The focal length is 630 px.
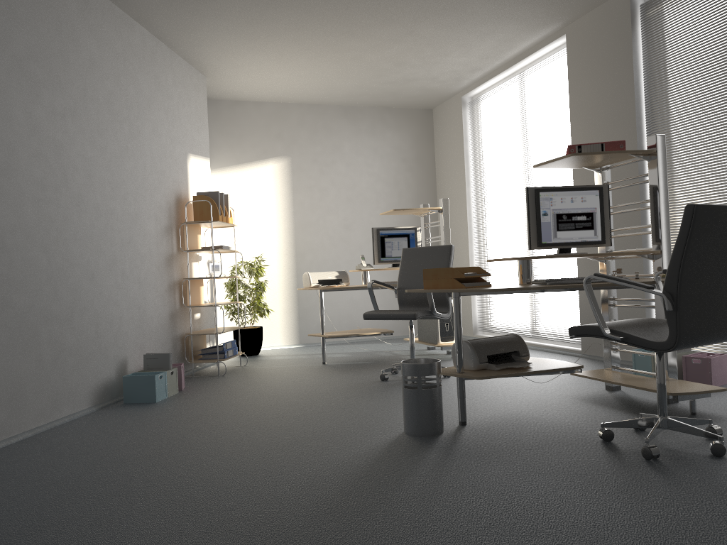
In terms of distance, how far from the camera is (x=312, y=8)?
16.6 feet

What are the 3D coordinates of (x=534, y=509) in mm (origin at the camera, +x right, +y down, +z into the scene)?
(583, 809, 2151)

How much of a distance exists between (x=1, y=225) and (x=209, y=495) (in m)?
2.08

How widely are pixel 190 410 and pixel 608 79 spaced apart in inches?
164

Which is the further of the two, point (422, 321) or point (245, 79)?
point (245, 79)

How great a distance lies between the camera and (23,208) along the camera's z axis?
3.67 meters

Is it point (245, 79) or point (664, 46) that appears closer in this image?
point (664, 46)

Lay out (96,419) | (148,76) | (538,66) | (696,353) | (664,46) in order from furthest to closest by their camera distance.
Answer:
(538,66) > (148,76) > (664,46) > (696,353) > (96,419)

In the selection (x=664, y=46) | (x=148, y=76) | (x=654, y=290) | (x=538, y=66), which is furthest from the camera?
(x=538, y=66)

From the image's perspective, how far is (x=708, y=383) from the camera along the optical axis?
4.05 metres

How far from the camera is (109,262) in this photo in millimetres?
4568

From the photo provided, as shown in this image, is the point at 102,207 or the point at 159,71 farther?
the point at 159,71

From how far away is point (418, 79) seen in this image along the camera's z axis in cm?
705

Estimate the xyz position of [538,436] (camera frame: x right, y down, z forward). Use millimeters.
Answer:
(857, 801, 3083)

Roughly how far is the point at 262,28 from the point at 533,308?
3.76 m

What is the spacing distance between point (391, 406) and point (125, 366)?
2117mm

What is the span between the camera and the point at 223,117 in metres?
7.46

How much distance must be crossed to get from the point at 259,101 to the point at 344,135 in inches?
44.3

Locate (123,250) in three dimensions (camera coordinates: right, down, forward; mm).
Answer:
(-1818, -164, 4776)

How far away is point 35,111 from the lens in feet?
12.5

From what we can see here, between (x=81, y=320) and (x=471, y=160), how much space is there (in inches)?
193

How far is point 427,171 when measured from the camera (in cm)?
830

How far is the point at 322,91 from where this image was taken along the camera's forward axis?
7.31 m
